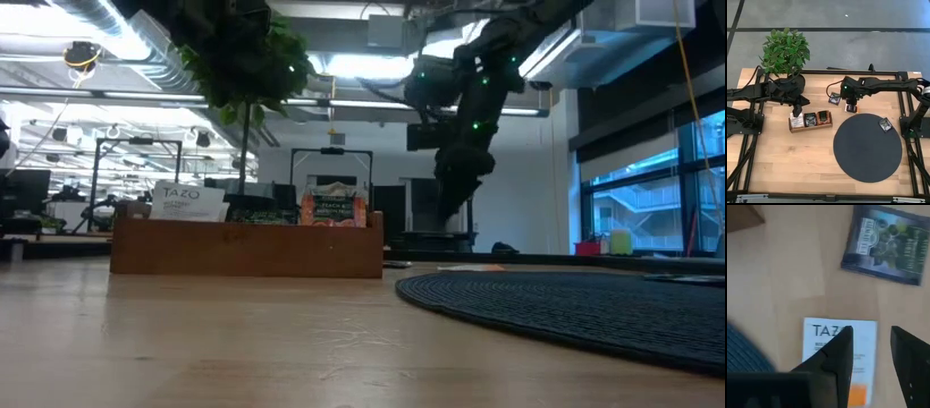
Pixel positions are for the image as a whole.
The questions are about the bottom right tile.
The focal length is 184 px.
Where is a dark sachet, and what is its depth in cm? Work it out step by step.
Position in the image: (888, 244)
Edges: (849, 235), (927, 252)
Span in the image = √((927 − 849)² + (252 − 235)²) = 80 px
Real span ≈ 7.6 cm
Distance = focal length × real span / span in the image = 184 × 7.6 / 80 = 17.5 cm
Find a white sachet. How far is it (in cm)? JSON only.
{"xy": [864, 353], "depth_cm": 17.3}
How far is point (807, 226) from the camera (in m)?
0.164
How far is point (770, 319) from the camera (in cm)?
16.4
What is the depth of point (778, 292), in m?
0.164
